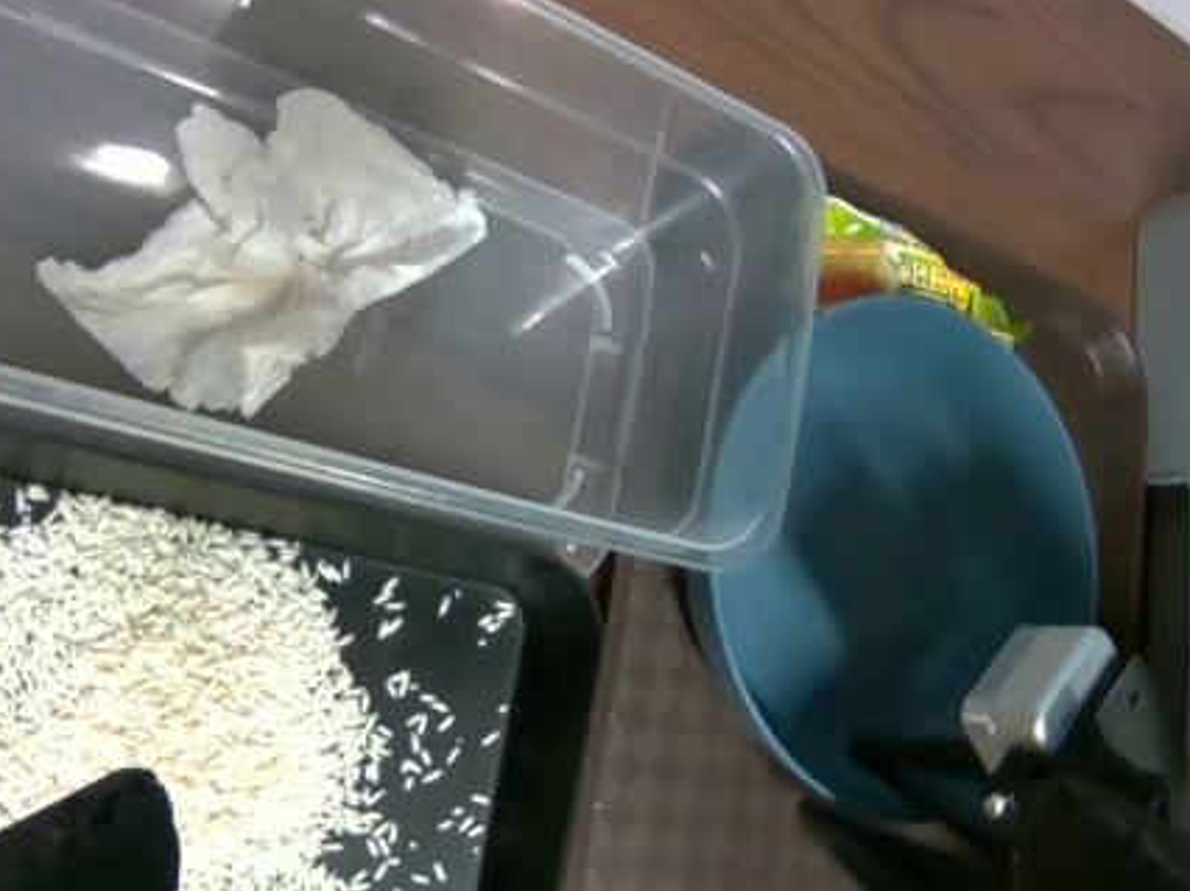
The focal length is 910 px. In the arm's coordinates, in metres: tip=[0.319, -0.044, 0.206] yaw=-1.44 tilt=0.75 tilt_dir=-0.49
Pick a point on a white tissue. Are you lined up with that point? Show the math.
White tissue: at (319, 222)
Spot straight below the gripper: (267, 686)
Offset right in the picture: about 0.003 m
Offset up in the picture: about 0.139 m
Picture right, in the arm's axes = (cos(yaw), sin(yaw)) = (cos(-1.44), sin(-1.44)) = (0.130, -0.991)
Picture up, in the arm's axes = (-sin(yaw), cos(yaw)) = (0.991, 0.130)
Move = offset right * picture right + offset up * picture up = 0.003 * (0.130, -0.991) + 0.139 * (0.991, 0.130) = (0.138, 0.015) m
Goal = tip + move = (0.319, -0.044) + (0.138, 0.015) = (0.457, -0.029) m
Distance to move = sqrt(0.138^2 + 0.015^2) = 0.139 m
Lined up (within 0.02 m)? 0.139 >= 0.02, so no
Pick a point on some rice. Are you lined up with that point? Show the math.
Rice: at (96, 641)
Spot straight below the gripper: (267, 686)
Offset right in the picture: about -0.048 m
Offset up in the picture: about 0.014 m
Picture right, in the arm's axes = (cos(yaw), sin(yaw)) = (cos(-1.44), sin(-1.44)) = (0.130, -0.991)
Picture up, in the arm's axes = (-sin(yaw), cos(yaw)) = (0.991, 0.130)
Move = offset right * picture right + offset up * picture up = -0.048 * (0.130, -0.991) + 0.014 * (0.991, 0.130) = (0.008, 0.049) m
Goal = tip + move = (0.319, -0.044) + (0.008, 0.049) = (0.327, 0.005) m
Distance to move = sqrt(0.008^2 + 0.049^2) = 0.050 m
Lined up (within 0.02 m)? 0.050 >= 0.02, so no
